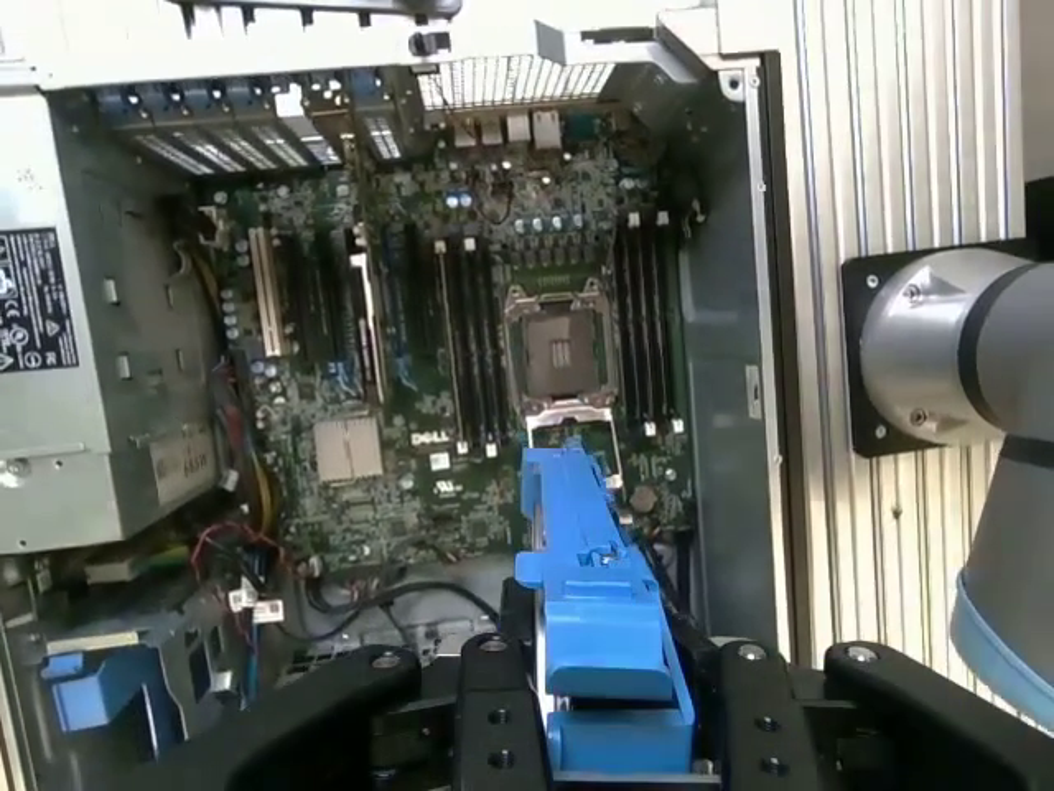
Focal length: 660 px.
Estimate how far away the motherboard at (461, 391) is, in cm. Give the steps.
True size ≈ 29.5 cm
Edge pixels: (437, 143), (478, 552)
Apparent size = √((478 - 437)² + (552 - 143)²) = 411 px
Distance from the camera = focal length · true size / apparent size = 660 · 29.5 / 411 = 47.4 cm
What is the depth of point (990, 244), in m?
0.522
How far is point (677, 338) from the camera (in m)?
0.481
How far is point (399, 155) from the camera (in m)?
0.439
